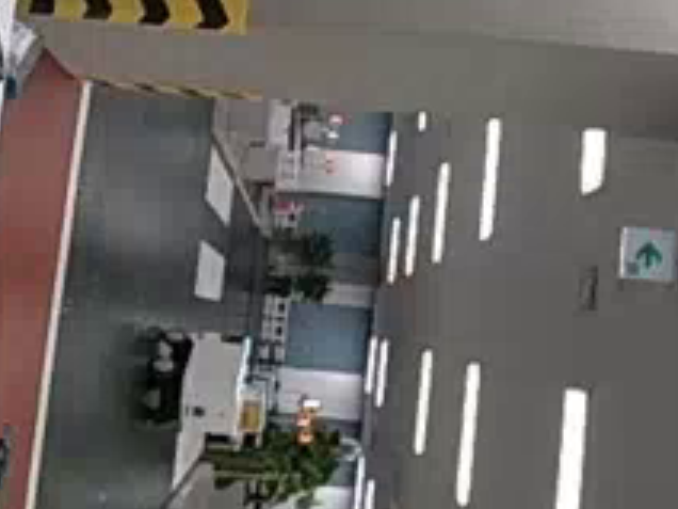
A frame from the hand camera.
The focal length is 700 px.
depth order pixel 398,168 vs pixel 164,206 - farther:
pixel 398,168
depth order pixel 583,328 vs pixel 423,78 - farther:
pixel 583,328
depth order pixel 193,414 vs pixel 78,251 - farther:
pixel 193,414
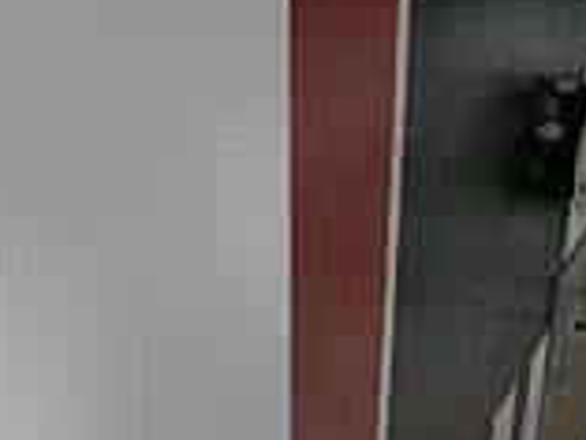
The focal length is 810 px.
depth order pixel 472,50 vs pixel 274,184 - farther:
pixel 472,50
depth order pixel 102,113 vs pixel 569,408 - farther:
pixel 569,408
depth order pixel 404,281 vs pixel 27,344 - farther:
pixel 404,281
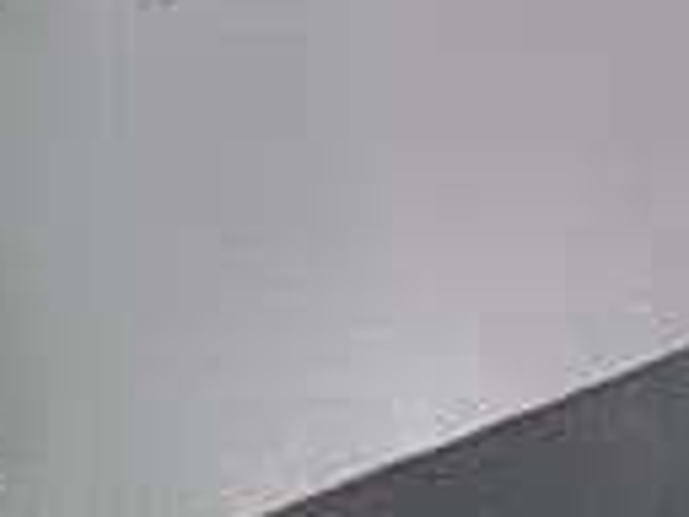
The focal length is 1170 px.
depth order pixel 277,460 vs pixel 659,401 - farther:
pixel 659,401
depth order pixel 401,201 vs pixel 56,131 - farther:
pixel 401,201
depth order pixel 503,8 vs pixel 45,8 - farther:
pixel 503,8
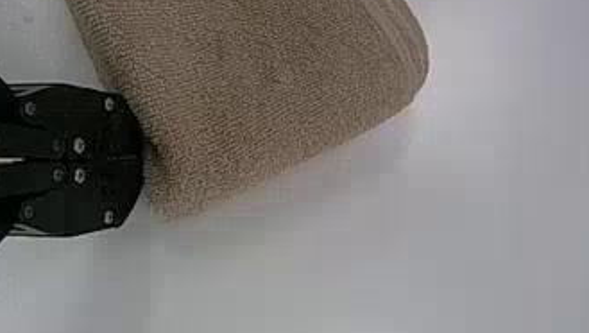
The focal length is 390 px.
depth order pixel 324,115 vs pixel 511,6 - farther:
pixel 511,6
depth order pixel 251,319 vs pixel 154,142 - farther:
pixel 251,319
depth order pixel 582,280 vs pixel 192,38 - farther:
pixel 582,280
